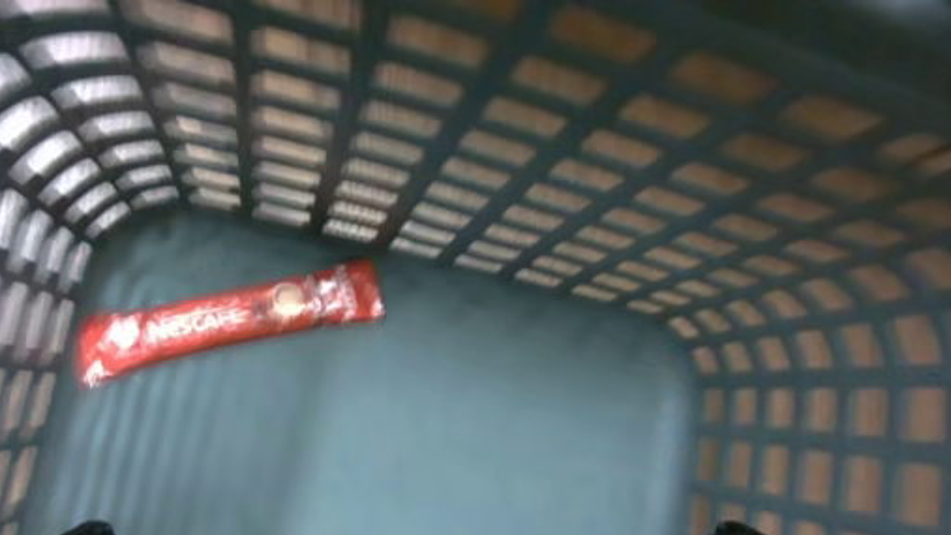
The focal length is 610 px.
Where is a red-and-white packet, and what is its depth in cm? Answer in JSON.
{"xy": [135, 338], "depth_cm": 30.9}
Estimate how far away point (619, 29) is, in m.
0.15
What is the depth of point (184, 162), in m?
0.27
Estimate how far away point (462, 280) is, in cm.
35.8
